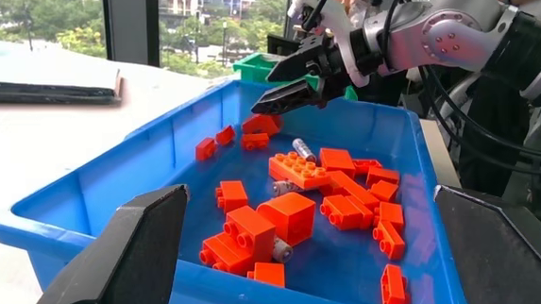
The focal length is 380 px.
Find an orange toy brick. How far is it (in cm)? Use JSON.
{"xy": [292, 211], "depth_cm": 26.7}
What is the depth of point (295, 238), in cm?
27.6
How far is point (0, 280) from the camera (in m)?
0.222
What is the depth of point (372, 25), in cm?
34.2
